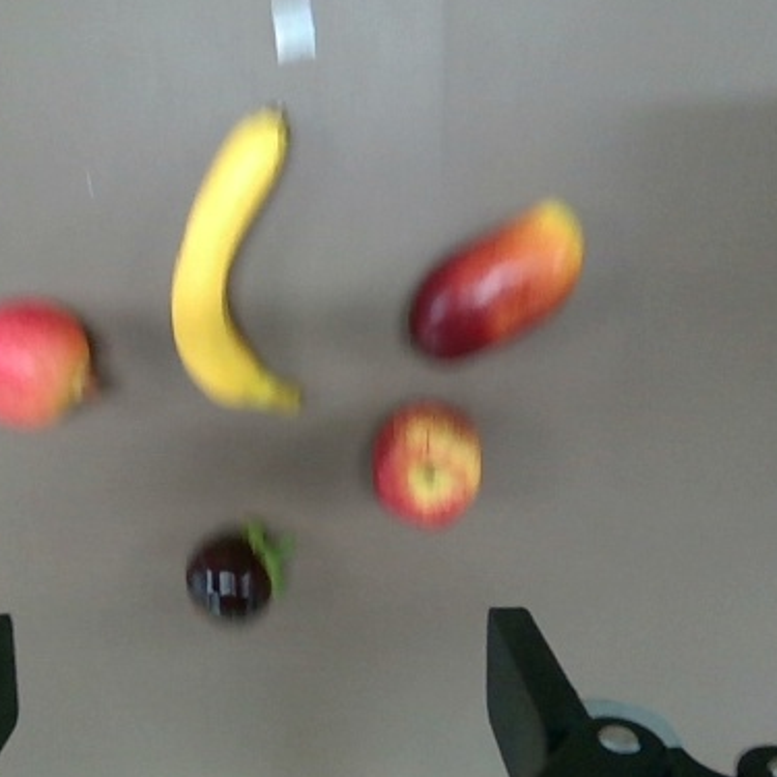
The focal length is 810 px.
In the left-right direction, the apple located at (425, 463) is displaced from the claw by 8.3 cm to the right.
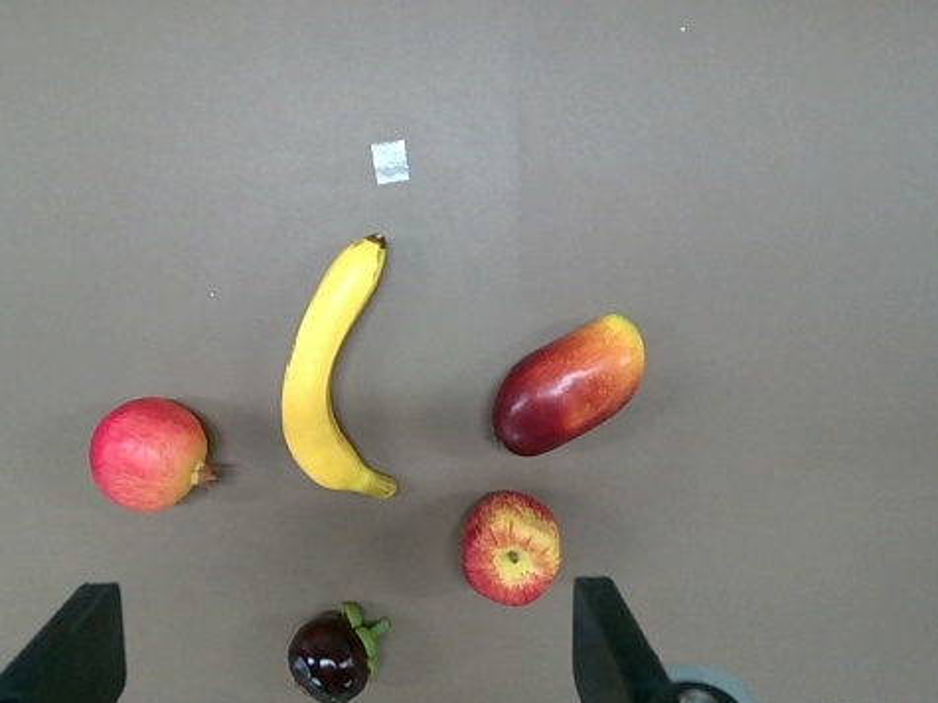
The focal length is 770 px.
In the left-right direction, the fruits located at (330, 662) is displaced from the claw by 3.7 cm to the left.
